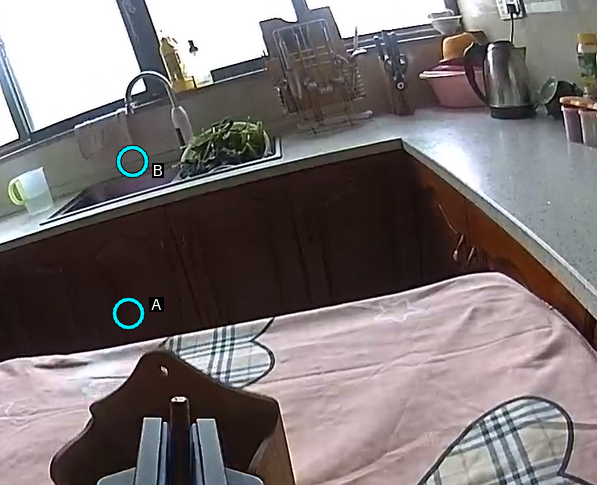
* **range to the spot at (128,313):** 1.52 meters
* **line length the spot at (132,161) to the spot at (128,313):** 0.67 meters
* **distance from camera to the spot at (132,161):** 1.88 meters
